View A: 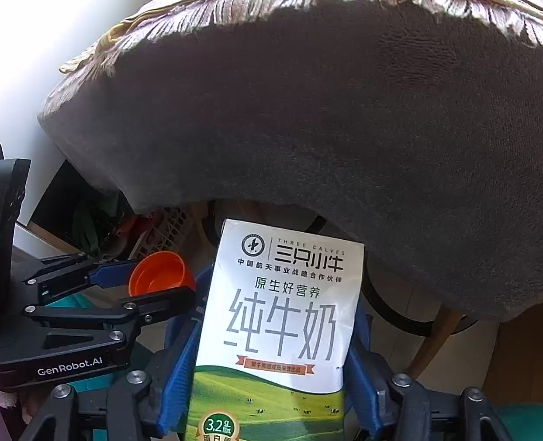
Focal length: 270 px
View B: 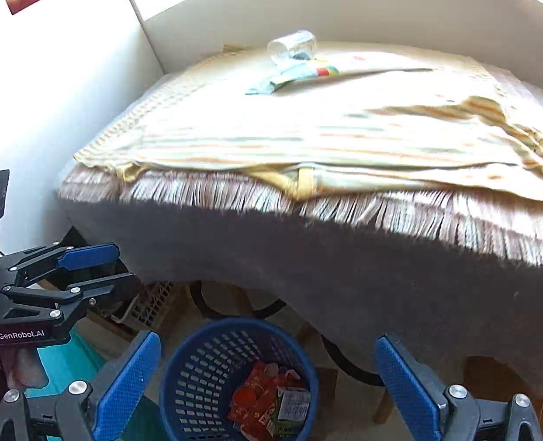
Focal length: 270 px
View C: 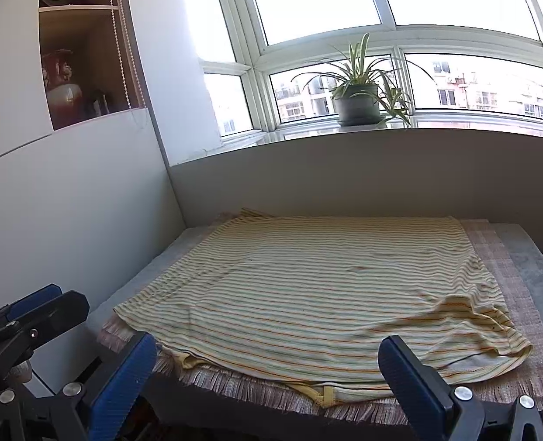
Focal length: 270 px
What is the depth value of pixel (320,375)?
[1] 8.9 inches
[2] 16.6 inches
1
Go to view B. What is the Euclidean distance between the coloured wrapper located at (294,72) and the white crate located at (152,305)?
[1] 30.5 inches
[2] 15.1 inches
1
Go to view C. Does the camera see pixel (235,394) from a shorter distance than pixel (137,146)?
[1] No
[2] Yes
2
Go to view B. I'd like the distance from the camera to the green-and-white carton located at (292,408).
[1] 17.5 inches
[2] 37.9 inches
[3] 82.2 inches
1
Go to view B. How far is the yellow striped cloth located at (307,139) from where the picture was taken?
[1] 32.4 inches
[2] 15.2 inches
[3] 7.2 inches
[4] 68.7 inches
3
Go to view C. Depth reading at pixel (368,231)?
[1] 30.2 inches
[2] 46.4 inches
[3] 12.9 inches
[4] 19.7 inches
4
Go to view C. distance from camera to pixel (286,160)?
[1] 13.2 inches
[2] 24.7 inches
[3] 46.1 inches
2
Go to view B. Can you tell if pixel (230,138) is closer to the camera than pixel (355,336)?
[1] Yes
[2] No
1
